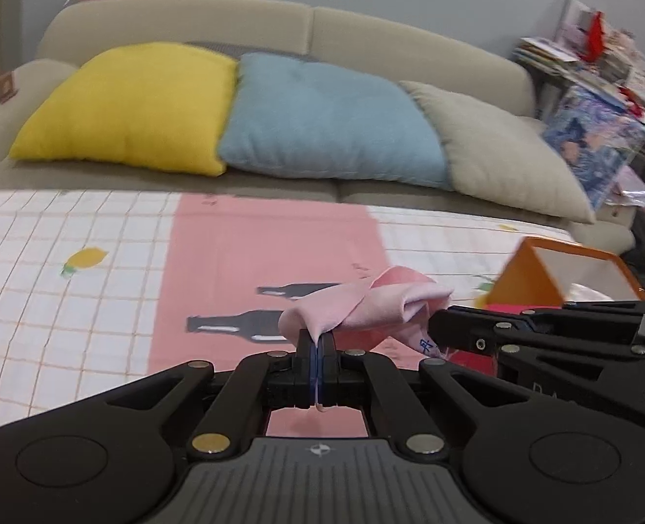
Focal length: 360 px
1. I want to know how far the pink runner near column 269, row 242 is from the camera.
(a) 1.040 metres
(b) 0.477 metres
(b) 0.477 metres
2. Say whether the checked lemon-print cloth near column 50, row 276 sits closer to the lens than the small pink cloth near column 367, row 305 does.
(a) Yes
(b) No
(b) No
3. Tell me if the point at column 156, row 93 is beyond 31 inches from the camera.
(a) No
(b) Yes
(a) No
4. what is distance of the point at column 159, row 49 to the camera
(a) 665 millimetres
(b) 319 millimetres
(a) 665 millimetres
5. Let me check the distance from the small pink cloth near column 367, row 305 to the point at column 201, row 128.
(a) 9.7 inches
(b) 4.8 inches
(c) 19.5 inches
(c) 19.5 inches
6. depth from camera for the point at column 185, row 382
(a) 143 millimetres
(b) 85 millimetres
(b) 85 millimetres
